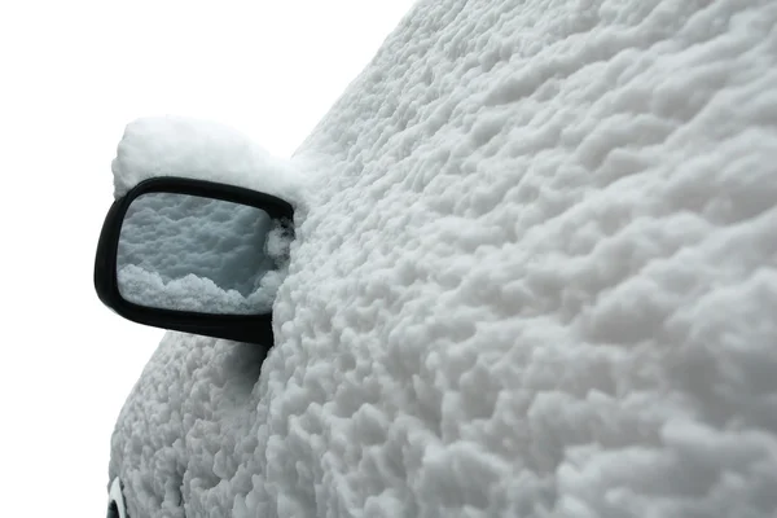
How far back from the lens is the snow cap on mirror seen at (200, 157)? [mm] The snow cap on mirror seen at (200, 157) sits about 855 mm away.
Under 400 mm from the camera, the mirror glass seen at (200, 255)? no
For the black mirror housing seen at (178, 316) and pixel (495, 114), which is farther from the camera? The black mirror housing seen at (178, 316) is deeper.
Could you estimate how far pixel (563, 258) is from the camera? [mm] 558 mm, roughly.
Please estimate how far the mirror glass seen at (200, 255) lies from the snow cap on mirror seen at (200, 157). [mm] That's roughly 123 mm.
